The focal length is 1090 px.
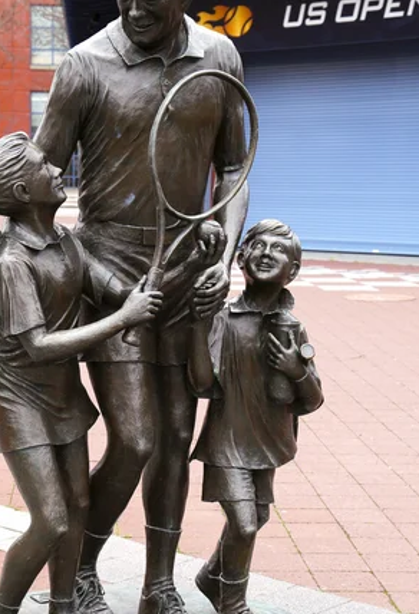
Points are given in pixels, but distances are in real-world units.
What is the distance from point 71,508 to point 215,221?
1.06 metres

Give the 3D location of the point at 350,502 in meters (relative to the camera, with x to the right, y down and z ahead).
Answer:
(0.73, 1.02, 5.67)

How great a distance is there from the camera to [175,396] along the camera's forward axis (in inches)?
148

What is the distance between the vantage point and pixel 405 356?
1020 cm

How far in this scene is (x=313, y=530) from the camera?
17.1ft

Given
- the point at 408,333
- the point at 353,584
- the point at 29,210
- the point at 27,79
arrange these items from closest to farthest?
the point at 29,210 → the point at 353,584 → the point at 408,333 → the point at 27,79

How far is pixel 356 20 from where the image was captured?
61.4 feet

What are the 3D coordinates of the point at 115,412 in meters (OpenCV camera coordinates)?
(-0.31, 0.35, 3.60)

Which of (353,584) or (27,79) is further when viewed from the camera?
(27,79)

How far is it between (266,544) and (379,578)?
608mm

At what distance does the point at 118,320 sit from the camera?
3191 millimetres

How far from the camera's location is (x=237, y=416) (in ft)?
12.1

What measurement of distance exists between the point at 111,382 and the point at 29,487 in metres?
0.45

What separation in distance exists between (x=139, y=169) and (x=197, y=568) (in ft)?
6.01

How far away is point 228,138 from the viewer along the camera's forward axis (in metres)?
3.85

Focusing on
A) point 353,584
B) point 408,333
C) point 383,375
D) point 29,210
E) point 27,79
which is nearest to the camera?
point 29,210

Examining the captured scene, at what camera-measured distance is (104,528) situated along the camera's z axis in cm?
383

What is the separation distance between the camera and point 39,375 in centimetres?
342

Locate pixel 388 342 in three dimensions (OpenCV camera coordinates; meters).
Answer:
(1.78, 0.35, 10.95)

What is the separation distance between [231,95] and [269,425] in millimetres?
1135

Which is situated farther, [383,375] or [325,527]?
[383,375]

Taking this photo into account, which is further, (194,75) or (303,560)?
(303,560)

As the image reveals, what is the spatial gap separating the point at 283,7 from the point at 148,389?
1675 centimetres
